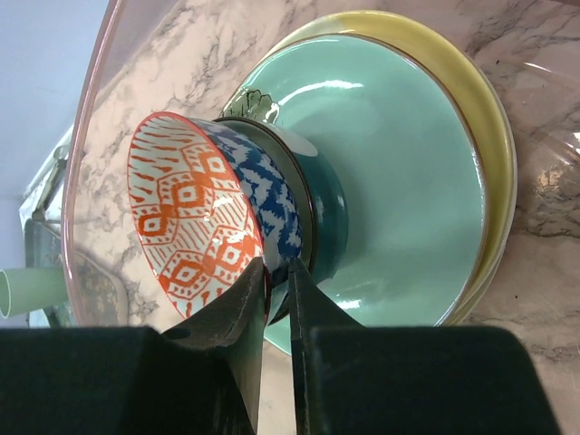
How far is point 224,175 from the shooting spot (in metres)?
0.191

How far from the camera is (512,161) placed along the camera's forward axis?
0.170m

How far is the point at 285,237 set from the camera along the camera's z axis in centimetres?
14.1

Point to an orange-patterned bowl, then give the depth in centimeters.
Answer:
[191, 208], 20.3 centimeters

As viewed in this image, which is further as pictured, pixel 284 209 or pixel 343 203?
pixel 343 203

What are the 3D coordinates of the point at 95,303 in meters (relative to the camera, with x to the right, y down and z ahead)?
(-0.337, 0.143, 0.605)

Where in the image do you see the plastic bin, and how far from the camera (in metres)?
(82, 146), 0.245 metres

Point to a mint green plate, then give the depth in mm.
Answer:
(408, 172), 185 mm

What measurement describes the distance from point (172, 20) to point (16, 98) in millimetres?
293

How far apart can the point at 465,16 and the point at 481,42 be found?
21mm

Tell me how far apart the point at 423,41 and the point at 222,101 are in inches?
9.62

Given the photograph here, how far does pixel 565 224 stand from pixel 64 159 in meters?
0.698

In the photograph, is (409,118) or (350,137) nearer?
(409,118)

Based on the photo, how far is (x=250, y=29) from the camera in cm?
34.6

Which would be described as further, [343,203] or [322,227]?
[343,203]

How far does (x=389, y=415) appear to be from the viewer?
2.9cm

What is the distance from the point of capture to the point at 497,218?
170 millimetres

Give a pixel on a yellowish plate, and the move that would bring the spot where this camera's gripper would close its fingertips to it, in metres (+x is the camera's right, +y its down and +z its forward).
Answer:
[493, 137], offset (0.101, -0.059, 0.018)

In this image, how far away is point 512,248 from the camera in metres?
0.221

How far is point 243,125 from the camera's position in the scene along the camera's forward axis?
167 mm

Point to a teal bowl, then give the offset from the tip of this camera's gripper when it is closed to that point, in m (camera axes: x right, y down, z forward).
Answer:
[330,208], offset (0.025, -0.025, 0.028)

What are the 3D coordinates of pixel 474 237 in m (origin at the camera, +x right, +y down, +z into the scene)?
(0.084, 0.009, 0.164)
